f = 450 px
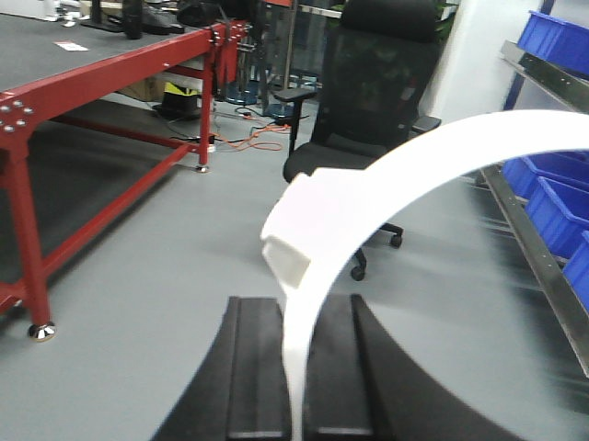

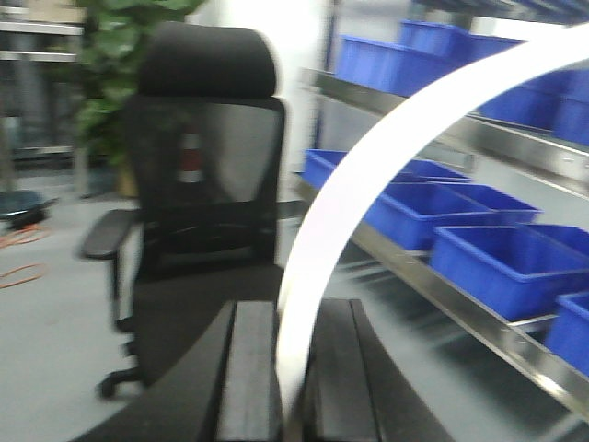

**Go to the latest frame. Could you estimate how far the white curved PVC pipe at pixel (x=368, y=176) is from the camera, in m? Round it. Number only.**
0.1

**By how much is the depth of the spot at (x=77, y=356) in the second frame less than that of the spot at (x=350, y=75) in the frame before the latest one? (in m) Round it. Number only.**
0.5

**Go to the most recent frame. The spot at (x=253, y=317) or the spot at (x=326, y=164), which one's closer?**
spot at (x=253, y=317)

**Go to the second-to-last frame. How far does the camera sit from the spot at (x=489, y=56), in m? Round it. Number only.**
2.7

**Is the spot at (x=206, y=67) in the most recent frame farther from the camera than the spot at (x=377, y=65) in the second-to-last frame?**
no

